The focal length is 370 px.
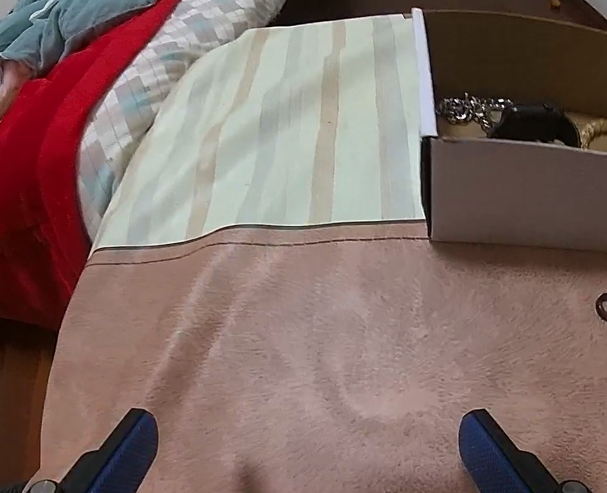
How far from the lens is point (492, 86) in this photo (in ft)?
0.67

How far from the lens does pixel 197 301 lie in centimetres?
19.4

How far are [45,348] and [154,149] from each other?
86.0 centimetres

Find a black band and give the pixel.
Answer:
(534, 126)

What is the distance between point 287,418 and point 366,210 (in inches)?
4.45

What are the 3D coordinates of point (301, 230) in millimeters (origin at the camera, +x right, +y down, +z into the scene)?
(-1, -9, 200)

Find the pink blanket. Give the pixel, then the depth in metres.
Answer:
(304, 365), 0.161 metres

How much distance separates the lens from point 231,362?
170 mm

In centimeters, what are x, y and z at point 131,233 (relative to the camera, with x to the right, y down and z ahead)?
(-11.8, -1.2, 23.6)

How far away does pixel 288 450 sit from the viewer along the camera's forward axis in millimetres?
142

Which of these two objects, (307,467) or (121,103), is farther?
(121,103)

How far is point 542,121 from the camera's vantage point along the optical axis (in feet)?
0.55

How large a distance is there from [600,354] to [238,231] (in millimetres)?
200

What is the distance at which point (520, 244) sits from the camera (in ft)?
0.52

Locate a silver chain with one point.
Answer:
[473, 111]

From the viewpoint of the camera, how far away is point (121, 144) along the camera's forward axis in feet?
0.96

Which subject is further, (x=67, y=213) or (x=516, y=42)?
(x=67, y=213)

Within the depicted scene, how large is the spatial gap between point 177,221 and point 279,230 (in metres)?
0.07

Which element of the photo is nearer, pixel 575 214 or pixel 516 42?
pixel 575 214

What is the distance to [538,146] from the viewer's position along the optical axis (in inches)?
4.18
